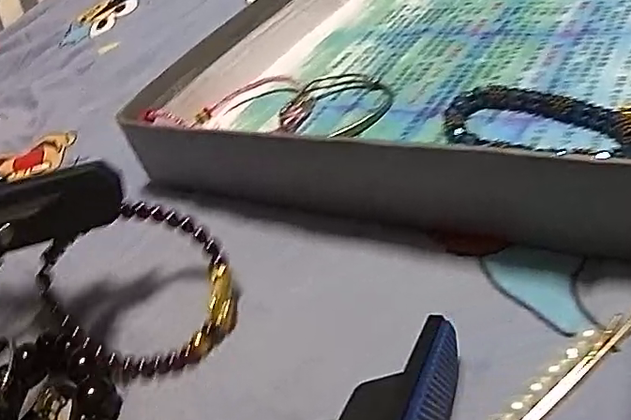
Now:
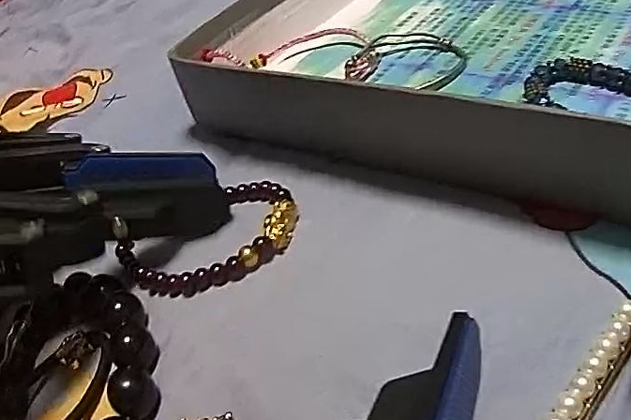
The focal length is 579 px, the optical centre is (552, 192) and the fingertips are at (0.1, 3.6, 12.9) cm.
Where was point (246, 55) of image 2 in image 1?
[189, 111]
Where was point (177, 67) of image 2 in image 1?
[126, 130]
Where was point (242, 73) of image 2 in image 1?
[180, 132]
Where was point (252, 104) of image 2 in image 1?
[192, 160]
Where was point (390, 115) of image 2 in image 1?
[317, 162]
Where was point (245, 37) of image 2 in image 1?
[189, 93]
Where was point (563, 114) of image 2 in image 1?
[472, 149]
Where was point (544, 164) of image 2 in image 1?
[457, 196]
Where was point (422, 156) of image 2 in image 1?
[344, 197]
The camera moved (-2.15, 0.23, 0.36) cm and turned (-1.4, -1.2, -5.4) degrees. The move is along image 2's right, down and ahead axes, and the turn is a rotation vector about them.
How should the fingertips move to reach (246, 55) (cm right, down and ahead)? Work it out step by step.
Same point in image 1: (189, 111)
Lens distortion: too large to triangulate
Depth by eye ≈ 23.7 cm
Right of the camera ≈ -14.2 cm
Down from the camera ≈ -6.3 cm
Offset = (right, down, depth) - fingertips = (-14.2, -6.3, 23.7) - (0.1, 3.6, 12.9) = (-14.3, -9.9, 10.8) cm
Between the fingers? no
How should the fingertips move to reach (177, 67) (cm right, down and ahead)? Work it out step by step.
Same point in image 1: (126, 130)
Lens distortion: too large to triangulate
Depth by eye ≈ 19.5 cm
Right of the camera ≈ -15.2 cm
Down from the camera ≈ -5.0 cm
Offset = (right, down, depth) - fingertips = (-15.2, -5.0, 19.5) - (0.1, 3.6, 12.9) = (-15.3, -8.6, 6.6) cm
Between the fingers? no
